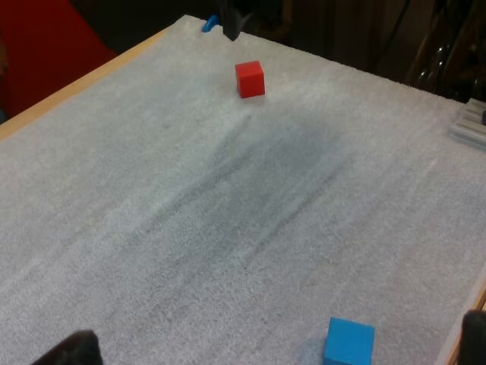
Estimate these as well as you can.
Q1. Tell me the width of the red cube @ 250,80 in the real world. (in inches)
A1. 1.4 in.

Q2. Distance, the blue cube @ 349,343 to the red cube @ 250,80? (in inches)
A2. 15.2 in.

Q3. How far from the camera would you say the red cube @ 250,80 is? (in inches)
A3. 25.1 in.

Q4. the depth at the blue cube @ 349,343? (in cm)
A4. 38.3 cm.

